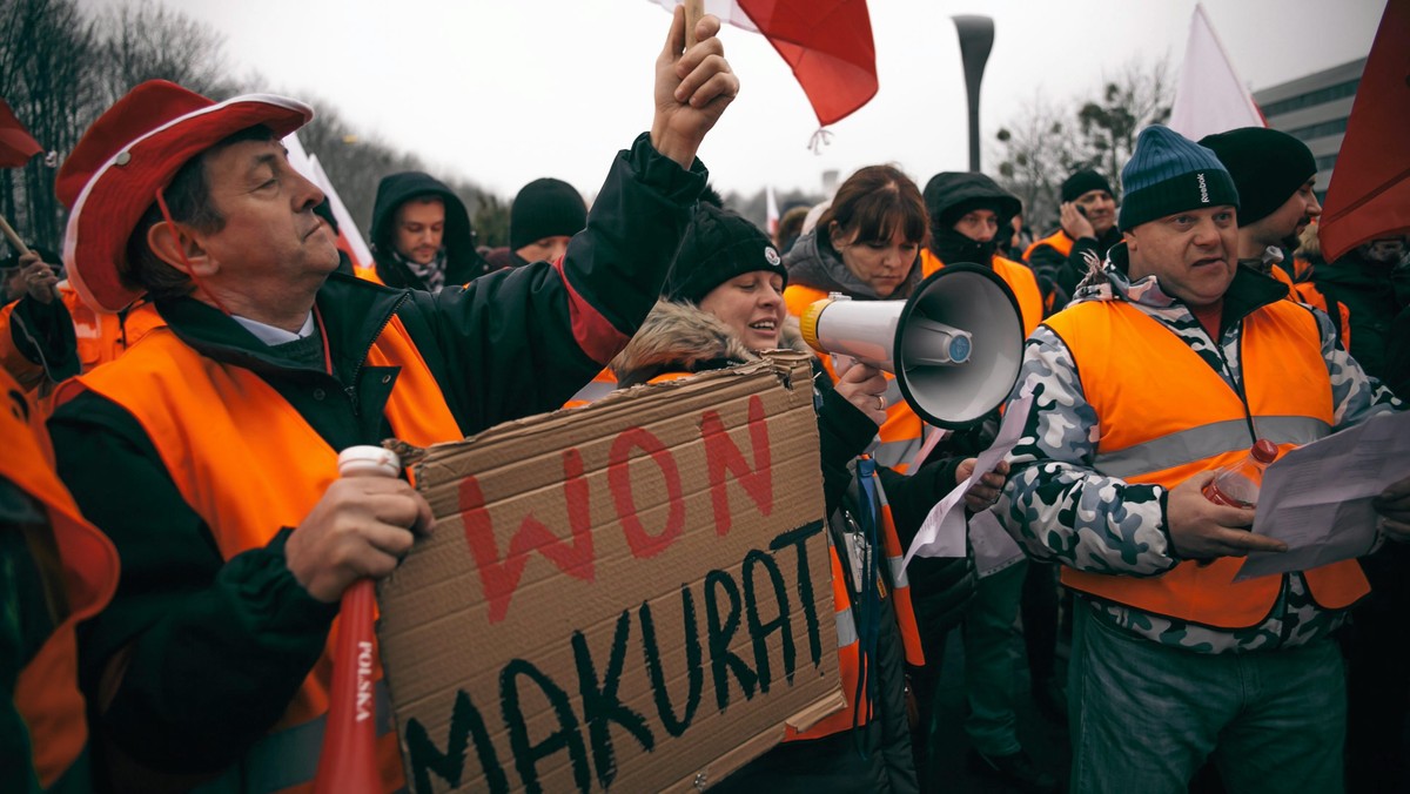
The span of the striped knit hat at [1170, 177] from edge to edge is 0.20 m.
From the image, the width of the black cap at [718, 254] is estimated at 0.23 m.
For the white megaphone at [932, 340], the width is 0.23 m.
